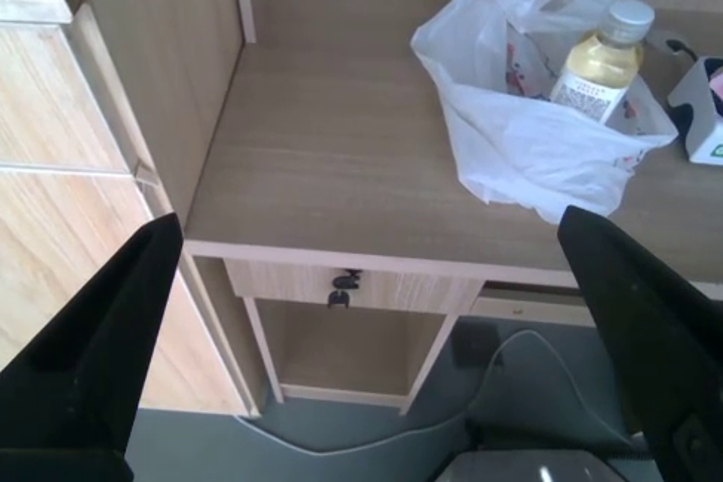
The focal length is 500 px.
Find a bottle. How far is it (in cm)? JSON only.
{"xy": [605, 60], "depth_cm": 43.5}
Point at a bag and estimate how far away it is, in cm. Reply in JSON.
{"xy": [541, 159], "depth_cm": 46.6}
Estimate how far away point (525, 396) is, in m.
1.112
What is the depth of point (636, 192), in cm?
53.6
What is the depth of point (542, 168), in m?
0.468
